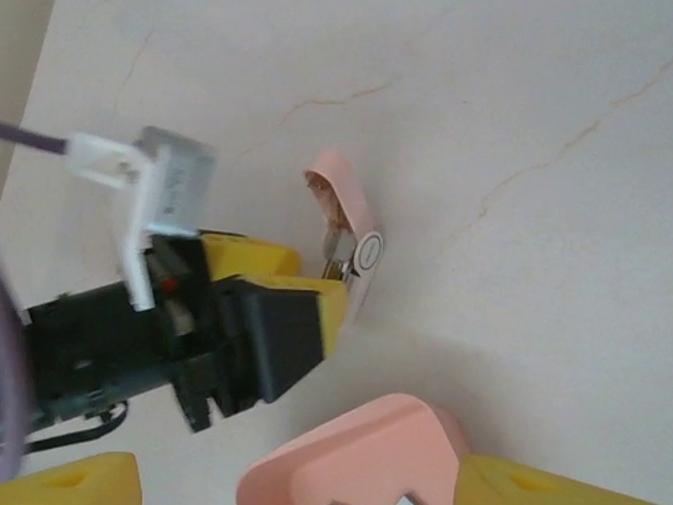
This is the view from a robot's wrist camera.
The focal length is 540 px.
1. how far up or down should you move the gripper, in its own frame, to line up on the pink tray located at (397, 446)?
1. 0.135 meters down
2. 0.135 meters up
1. 0.135 meters down
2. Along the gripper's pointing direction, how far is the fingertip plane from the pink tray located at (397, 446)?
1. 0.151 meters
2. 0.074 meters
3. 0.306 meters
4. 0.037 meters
1. 0.151 meters
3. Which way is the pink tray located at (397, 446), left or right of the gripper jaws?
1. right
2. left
1. right
